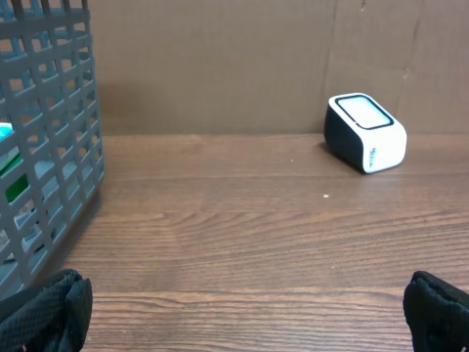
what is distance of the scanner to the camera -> About 0.469 m.
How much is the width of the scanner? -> About 0.147 m.
